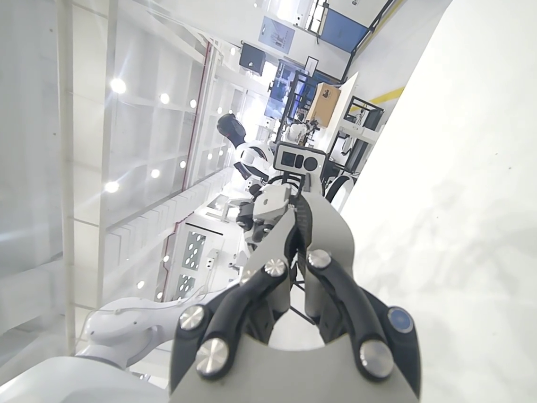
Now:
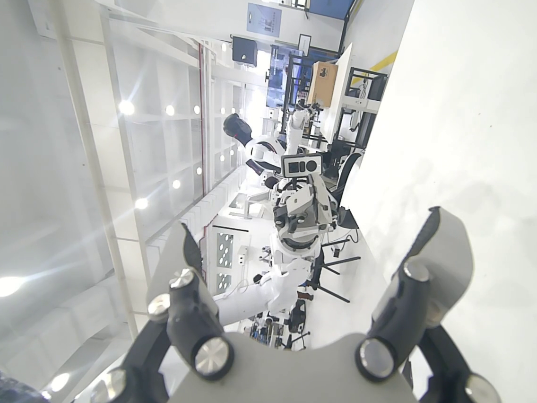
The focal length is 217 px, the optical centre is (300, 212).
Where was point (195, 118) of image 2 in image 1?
[189, 111]
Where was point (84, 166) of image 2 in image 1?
[54, 135]
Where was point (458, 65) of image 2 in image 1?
[472, 103]
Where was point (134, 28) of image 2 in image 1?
[143, 10]
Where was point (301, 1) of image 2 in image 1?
[314, 28]
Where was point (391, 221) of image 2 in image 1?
[379, 250]
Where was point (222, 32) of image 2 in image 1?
[234, 36]
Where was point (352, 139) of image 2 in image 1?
[342, 162]
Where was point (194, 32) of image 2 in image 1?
[206, 30]
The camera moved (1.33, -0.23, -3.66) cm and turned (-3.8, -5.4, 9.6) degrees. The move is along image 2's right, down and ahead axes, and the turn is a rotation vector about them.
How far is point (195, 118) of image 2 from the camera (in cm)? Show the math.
In image 1: (189, 111)
Lens distortion: small
Without the rotation = (189, 111) rotated by (3.8, 5.4, -9.6) degrees = (195, 116)
Parallax in y = 116 - 118 = -2 px, too small to triangulate
Depth by eye ≈ 497.0 cm
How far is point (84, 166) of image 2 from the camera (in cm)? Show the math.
In image 1: (54, 135)
Lens distortion: too large to triangulate
Depth by eye ≈ 275.1 cm
